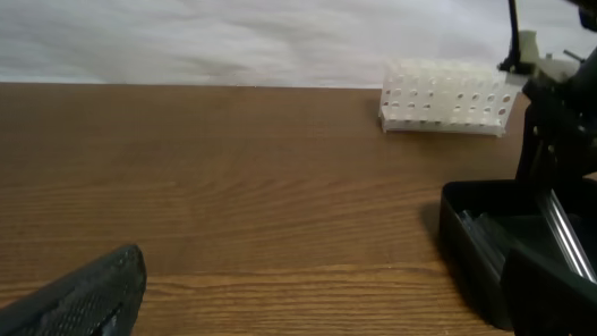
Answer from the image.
Distance of the rack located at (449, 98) from the lens? Answer in a sentence.
The z-distance from the camera to the rack is 50.0 centimetres.
Which direction and how far sideways to align the fingertips with the rack? Answer in a sentence.
The lateral shift required before the jaws line up with the rack is 16.3 centimetres to the right.
fingertips to the tube under 13 centimetres?
no
